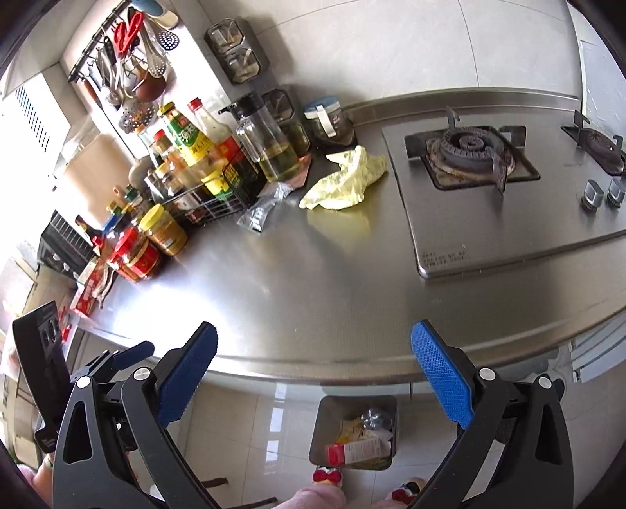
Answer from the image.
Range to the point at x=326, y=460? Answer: The point at x=326, y=460 has a depth from the camera of 423 millimetres.
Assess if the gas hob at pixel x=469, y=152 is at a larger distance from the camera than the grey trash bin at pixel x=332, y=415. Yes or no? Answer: no
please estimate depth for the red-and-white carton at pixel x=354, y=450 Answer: Seen from the camera, the red-and-white carton at pixel x=354, y=450 lies at a depth of 447 millimetres.
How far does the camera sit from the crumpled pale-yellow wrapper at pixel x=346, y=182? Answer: From the viewpoint of this photo, the crumpled pale-yellow wrapper at pixel x=346, y=182 is 298 millimetres away.
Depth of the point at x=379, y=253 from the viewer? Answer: Relative to the camera, the point at x=379, y=253 sits at a depth of 280 millimetres.
